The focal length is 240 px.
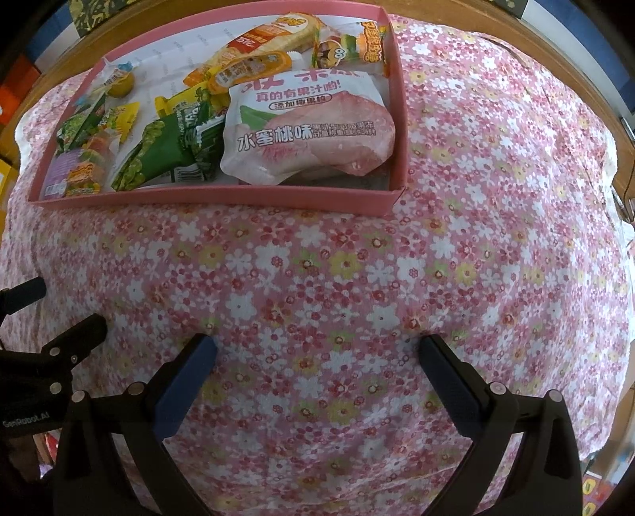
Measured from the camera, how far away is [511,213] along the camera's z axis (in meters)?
0.41

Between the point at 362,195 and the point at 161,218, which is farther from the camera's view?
the point at 161,218

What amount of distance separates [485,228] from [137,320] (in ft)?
2.35

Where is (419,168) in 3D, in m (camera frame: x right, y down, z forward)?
(0.200, -0.192, 0.428)

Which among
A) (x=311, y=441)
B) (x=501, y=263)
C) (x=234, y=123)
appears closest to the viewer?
(x=234, y=123)

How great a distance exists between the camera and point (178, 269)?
38.7 centimetres

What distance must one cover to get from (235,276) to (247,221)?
97 millimetres

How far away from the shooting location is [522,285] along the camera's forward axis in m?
0.39

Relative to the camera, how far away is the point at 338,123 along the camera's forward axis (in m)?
0.31

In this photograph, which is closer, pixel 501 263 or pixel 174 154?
pixel 174 154

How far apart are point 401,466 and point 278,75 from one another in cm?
76.2

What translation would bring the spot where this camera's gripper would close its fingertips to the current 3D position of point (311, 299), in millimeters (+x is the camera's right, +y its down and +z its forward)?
(-13, 16, 258)

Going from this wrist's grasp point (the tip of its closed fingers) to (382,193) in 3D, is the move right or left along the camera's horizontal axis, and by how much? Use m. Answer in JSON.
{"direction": "right", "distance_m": 0.083}

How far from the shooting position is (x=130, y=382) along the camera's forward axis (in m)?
0.35

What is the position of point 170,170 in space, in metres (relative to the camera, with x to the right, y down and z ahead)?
(-0.265, -0.171, 0.356)

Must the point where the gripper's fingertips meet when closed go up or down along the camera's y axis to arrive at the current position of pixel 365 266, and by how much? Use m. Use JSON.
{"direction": "up", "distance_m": 0.036}

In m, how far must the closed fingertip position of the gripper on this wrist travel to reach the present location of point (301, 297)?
0.26

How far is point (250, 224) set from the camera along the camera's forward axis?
0.40 metres

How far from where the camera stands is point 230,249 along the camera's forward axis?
0.39m

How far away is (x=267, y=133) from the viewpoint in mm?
309

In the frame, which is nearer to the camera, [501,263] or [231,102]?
[231,102]

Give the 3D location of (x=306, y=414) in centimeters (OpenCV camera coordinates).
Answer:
(-2.1, 25.3, 36.1)

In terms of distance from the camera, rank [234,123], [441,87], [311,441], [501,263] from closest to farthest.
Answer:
[234,123] → [311,441] → [501,263] → [441,87]

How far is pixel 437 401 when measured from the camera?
1.183 ft

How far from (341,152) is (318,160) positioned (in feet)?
0.11

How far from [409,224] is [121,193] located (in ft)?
1.74

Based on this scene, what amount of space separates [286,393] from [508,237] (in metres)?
0.54
